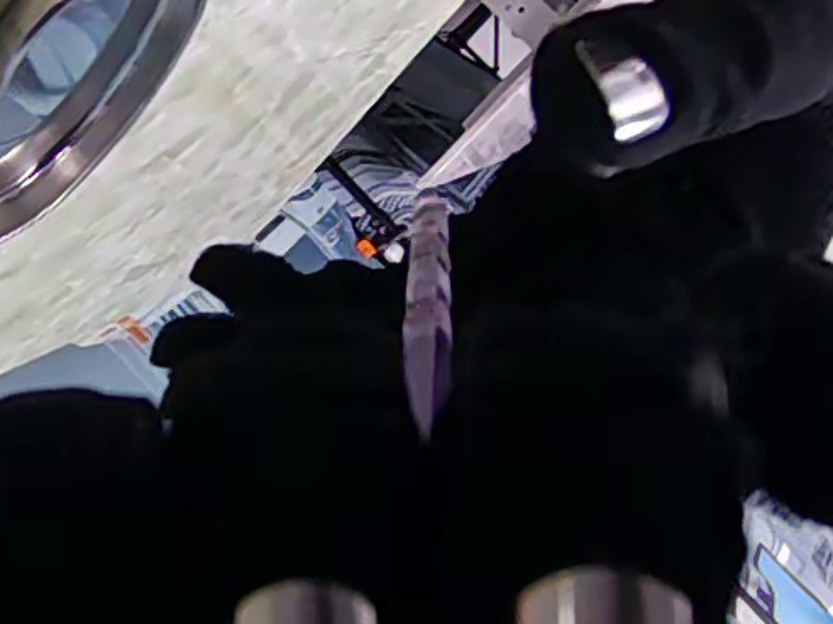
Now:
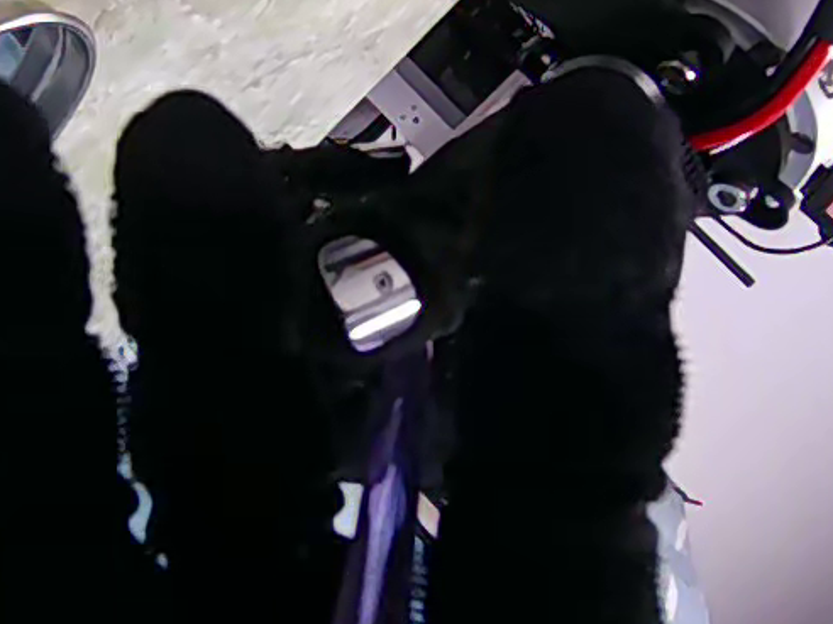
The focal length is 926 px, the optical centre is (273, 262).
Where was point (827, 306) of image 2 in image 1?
out of view
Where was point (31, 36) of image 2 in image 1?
out of view
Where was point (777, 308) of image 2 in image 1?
out of view
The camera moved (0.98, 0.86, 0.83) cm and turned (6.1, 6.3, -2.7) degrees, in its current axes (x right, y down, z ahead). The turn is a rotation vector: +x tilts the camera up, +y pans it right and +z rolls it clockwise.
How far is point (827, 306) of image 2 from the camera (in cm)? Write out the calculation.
In image 1: out of view, so can't triangulate
Estimated depth ≈ 304.1 cm
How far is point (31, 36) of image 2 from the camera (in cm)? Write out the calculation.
In image 1: out of view, so can't triangulate
Estimated depth ≈ 40.2 cm
